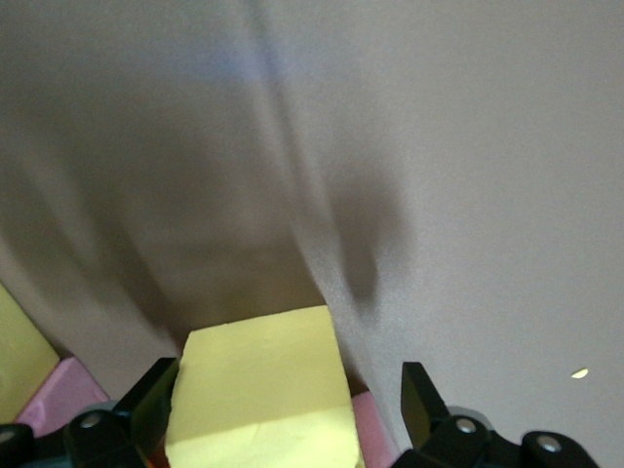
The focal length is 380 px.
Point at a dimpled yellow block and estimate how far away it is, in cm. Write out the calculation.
Position in the image: (260, 400)
Endpoints: (175, 387), (347, 387)
Apparent span = 347 - 175 = 172 px
Real span ~ 6.2 cm
Distance from the camera = focal length * real span / apparent span = 380 * 6.2 / 172 = 13.7 cm
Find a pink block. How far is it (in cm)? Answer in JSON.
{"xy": [70, 389], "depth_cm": 15.8}
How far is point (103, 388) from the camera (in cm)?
17.4
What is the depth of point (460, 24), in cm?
13.2
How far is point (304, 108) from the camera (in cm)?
13.7
